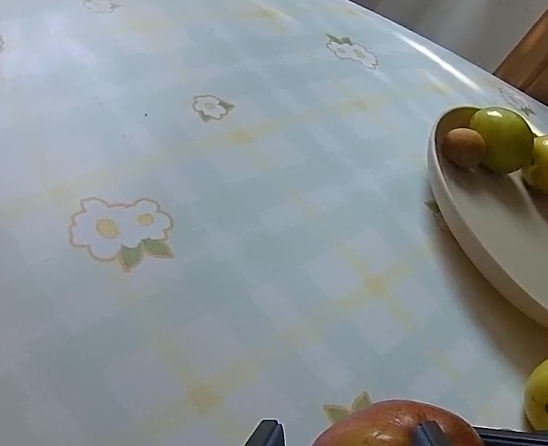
Could you check which is nearer to the camera, point (196, 257) or point (422, 112)? point (196, 257)
From the camera, how far is point (526, 162)? Give it in cm. 35.9
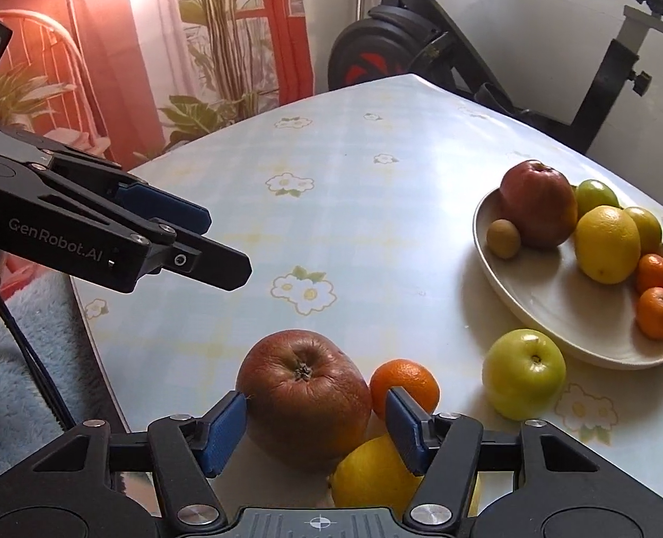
Could you check which is nearer to the camera, point (359, 17) or point (574, 393)? point (574, 393)
From the camera, how far is point (363, 133)? Give it in cm. 46.6
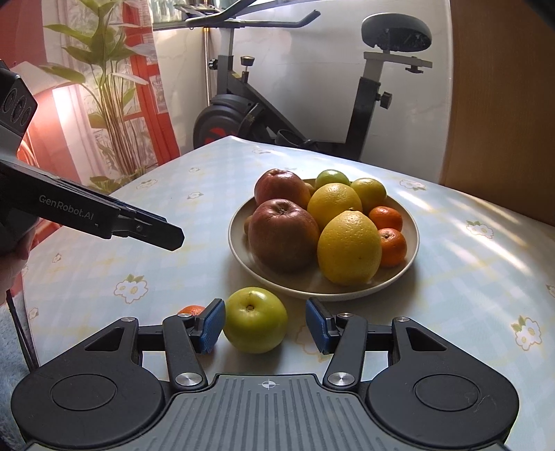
Could you check which is nearer to the camera, point (86, 64) or point (130, 400)? point (130, 400)
From the camera, how far is point (322, 118)? Give it in cm. 109.3
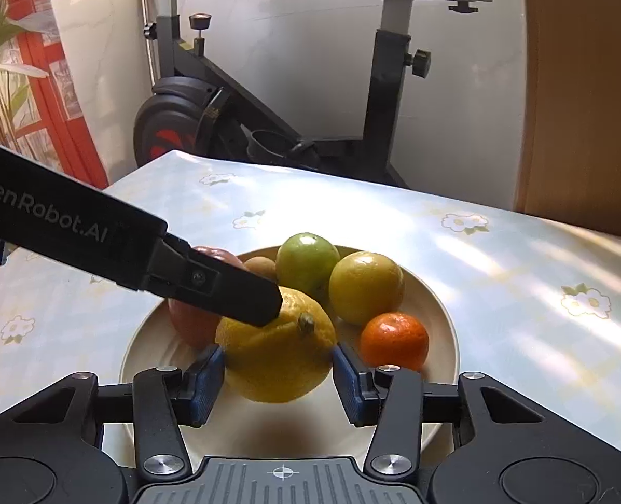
Could you check which is nearer to the camera, point (54, 449) or point (30, 117)? point (54, 449)
From the camera, how far is point (346, 200)? Give it in cm. 41.6
